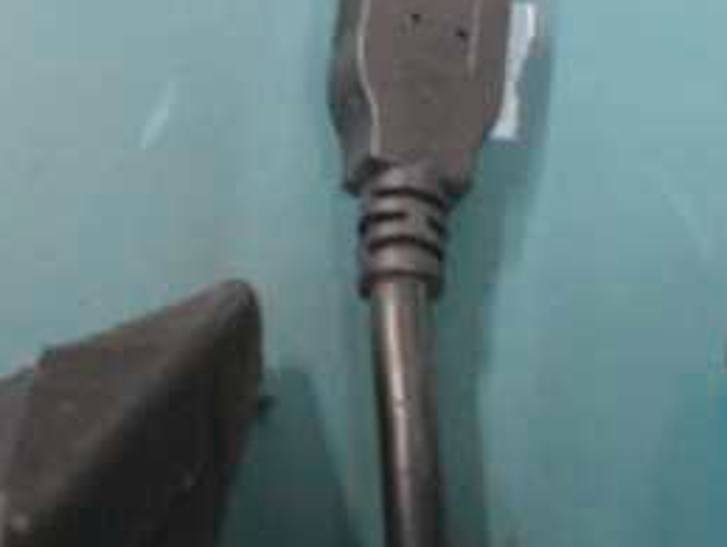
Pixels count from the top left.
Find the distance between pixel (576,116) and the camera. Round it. Approx. 17 cm.
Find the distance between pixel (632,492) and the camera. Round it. Approx. 15 cm.
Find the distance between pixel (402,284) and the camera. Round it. Approx. 16 cm.
